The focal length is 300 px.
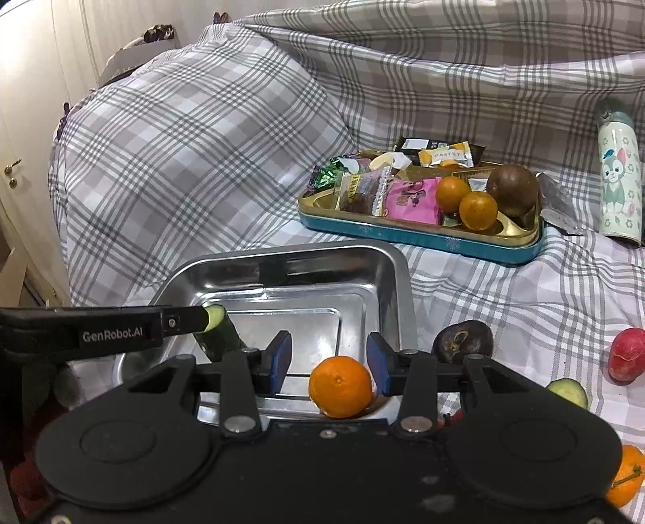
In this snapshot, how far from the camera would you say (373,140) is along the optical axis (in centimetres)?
48.1

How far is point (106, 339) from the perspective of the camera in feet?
0.335

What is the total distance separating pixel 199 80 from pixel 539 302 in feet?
1.755

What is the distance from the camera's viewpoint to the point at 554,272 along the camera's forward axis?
23.0 centimetres

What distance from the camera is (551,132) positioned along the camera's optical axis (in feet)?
1.053

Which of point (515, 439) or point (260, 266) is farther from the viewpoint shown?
point (260, 266)

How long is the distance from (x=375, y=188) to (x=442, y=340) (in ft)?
0.623

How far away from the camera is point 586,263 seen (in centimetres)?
22.7

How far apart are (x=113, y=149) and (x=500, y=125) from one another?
55.8 centimetres

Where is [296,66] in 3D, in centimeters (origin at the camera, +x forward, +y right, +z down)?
(45.1, -6.0, -35.2)

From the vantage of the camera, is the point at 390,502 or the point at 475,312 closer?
the point at 390,502

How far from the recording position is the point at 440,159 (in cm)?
38.1

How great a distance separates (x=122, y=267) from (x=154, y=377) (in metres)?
0.340

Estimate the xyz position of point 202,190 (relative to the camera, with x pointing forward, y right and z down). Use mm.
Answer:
(371, -171, -99)

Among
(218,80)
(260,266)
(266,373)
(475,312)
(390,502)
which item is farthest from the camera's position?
(218,80)

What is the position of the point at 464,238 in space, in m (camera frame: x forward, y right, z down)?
(0.268, 0.127, -0.025)

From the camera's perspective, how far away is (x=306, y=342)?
0.801ft

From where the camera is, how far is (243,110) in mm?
397

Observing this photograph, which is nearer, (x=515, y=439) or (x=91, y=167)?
(x=515, y=439)

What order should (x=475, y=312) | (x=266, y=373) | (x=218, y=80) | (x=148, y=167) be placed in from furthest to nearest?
(x=218, y=80), (x=148, y=167), (x=475, y=312), (x=266, y=373)

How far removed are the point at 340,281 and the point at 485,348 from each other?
15.2 cm

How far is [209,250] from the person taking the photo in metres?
0.384

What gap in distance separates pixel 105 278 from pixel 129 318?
0.277 metres
